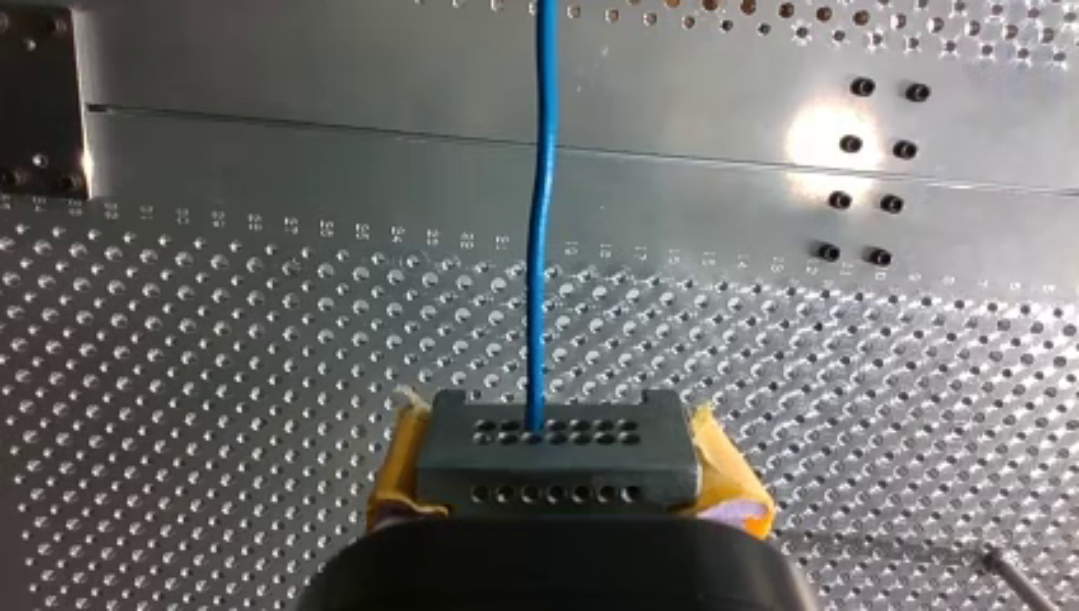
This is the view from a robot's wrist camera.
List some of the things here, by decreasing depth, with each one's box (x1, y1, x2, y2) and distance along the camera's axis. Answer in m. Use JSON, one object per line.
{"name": "black screw", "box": [0, 168, 28, 188], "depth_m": 0.419}
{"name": "black metal plate", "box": [0, 5, 87, 199], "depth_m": 0.415}
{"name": "black screw", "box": [906, 84, 931, 102], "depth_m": 0.409}

